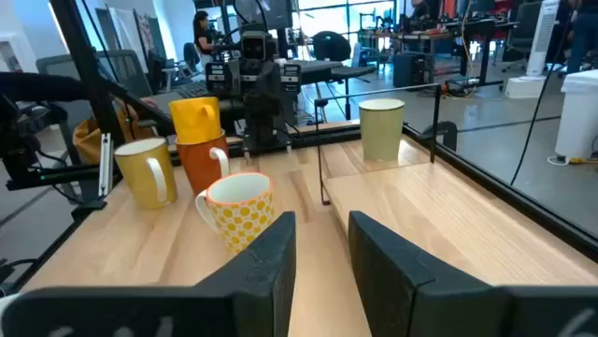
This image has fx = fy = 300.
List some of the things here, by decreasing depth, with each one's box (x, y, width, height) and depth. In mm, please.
black office chair: [502, 2, 39, 70], 4307 mm
white tower fan: [505, 0, 55, 98], 3825 mm
white trash bin: [555, 70, 43, 88], 2252 mm
brown bag: [73, 108, 82, 57], 1302 mm
wooden board: [321, 136, 109, 42], 702 mm
green cup: [359, 98, 46, 63], 625 mm
yellow mug: [114, 138, 64, 71], 536 mm
yellow mug: [169, 97, 52, 47], 529 mm
wooden board: [23, 148, 347, 189], 485 mm
wooden board: [325, 162, 273, 124], 407 mm
yellow polka dot mug: [195, 172, 80, 82], 357 mm

